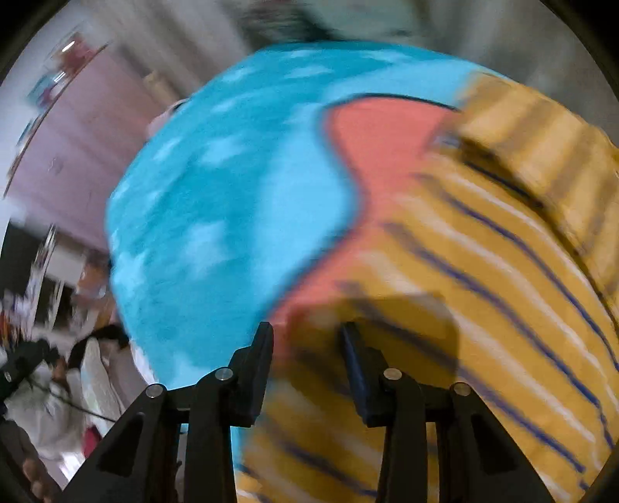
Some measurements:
> What is the distance between the striped shirt at (483, 271) and the point at (199, 264), measured point to point, in cm? Round it. Return JSON.
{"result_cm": 18}
> Depth-wise, which is further back, the point at (332, 166) or the striped shirt at (483, 271)? Return JSON.
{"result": "point at (332, 166)"}
> Estimate the distance from the camera to the point at (199, 264). Measure in cm. Round it. Return JSON.
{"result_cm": 16}
> What margin of depth does the point at (177, 172) have over the point at (424, 140), in cm? Round it. Return JSON.
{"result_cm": 9}
> depth of the point at (431, 240)
Measure in cm. Round it. Return JSON.
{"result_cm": 11}
